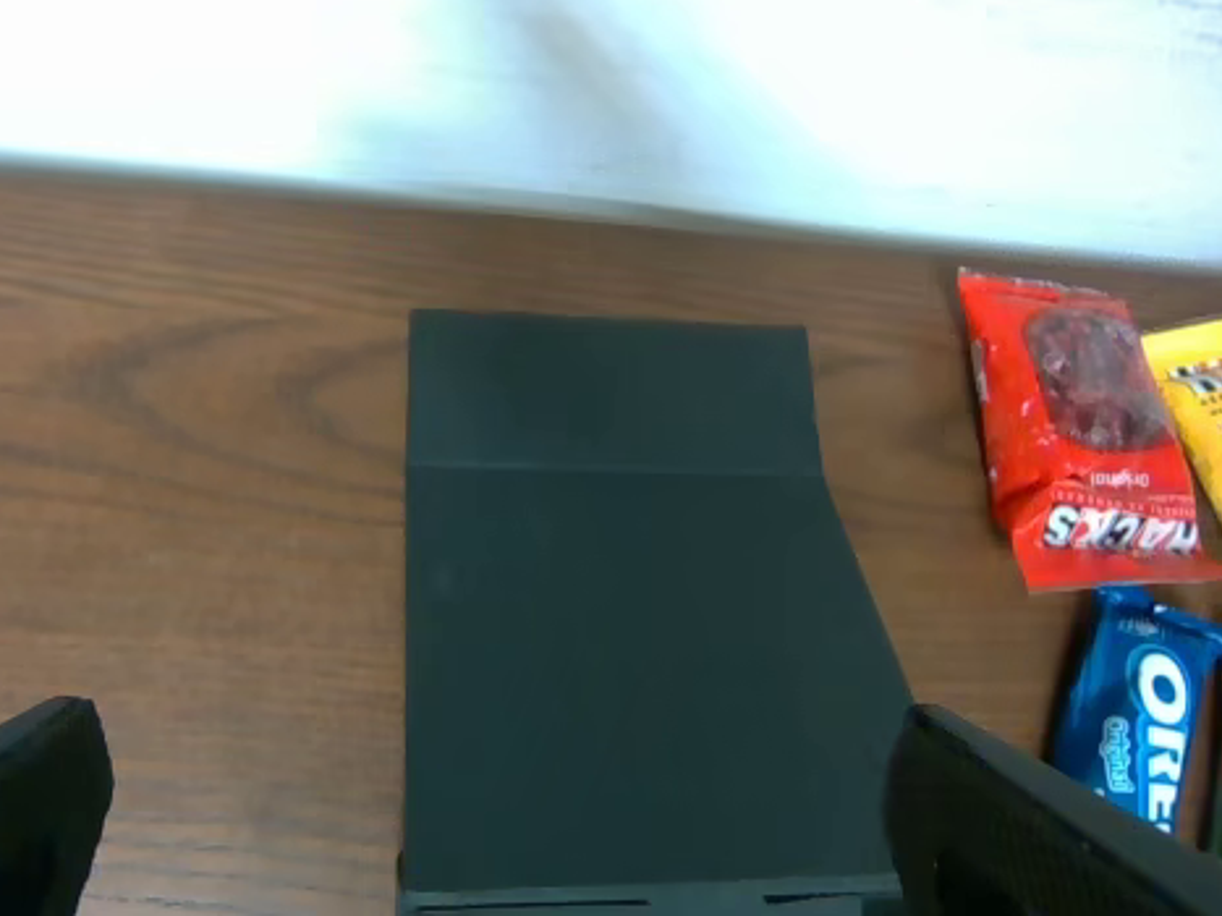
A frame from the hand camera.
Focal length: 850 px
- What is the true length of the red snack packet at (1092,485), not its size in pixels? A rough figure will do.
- 16 cm
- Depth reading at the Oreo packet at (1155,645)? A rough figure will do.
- 38 cm
